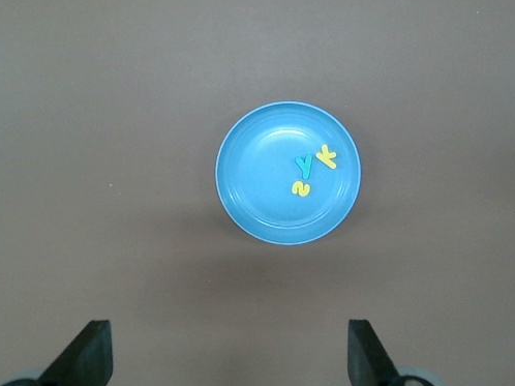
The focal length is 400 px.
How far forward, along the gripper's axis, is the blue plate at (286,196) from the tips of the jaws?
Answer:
40.5 cm
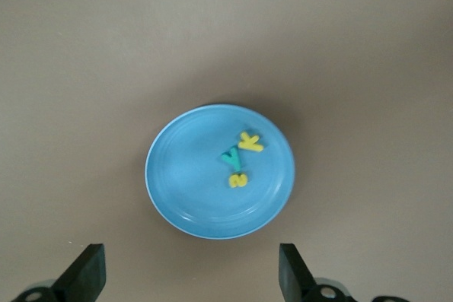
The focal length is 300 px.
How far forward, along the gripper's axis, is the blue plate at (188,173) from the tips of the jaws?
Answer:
24.4 cm
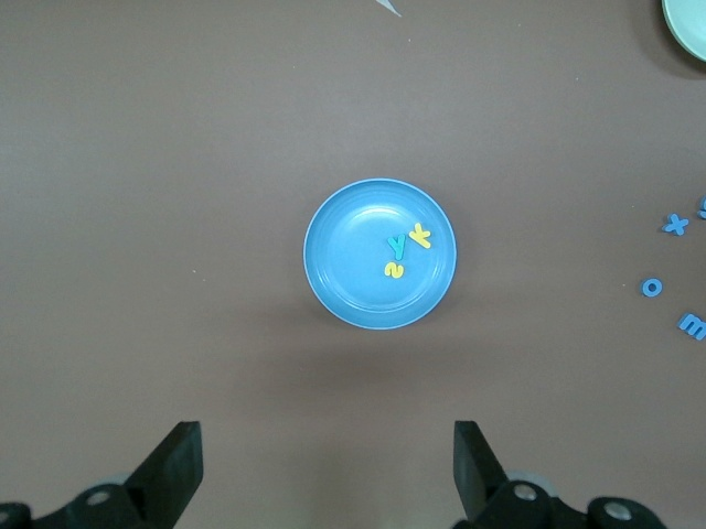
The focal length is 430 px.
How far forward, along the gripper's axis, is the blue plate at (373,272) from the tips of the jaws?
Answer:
41.3 cm
